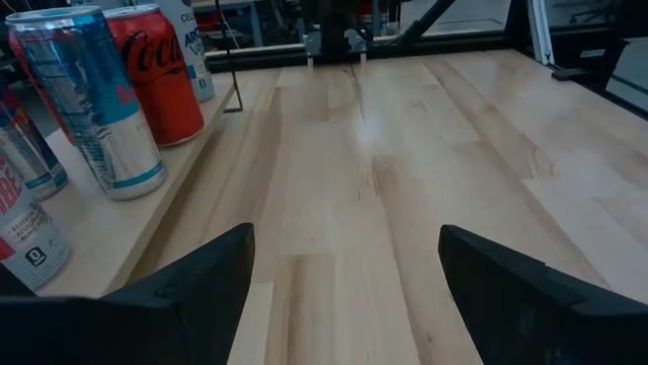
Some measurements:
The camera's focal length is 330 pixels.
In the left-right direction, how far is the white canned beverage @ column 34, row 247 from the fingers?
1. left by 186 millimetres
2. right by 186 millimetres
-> 1
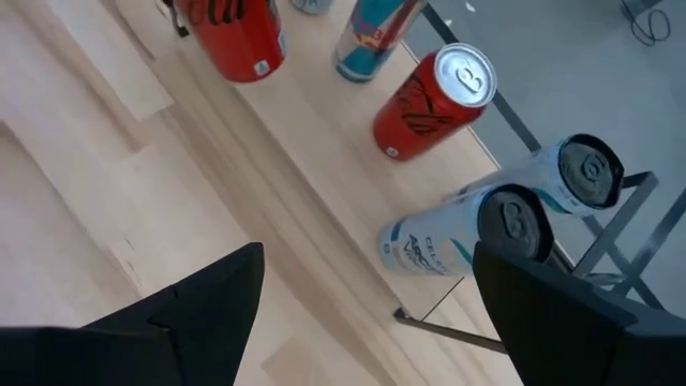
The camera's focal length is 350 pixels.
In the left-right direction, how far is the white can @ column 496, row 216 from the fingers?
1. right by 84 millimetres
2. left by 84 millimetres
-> 1
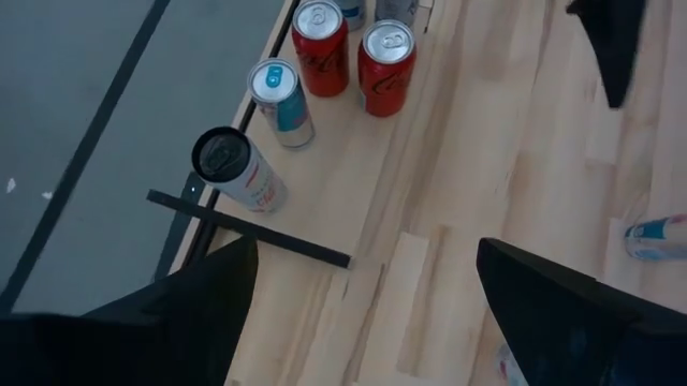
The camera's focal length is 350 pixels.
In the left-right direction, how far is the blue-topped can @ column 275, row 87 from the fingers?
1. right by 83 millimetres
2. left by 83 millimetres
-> 2
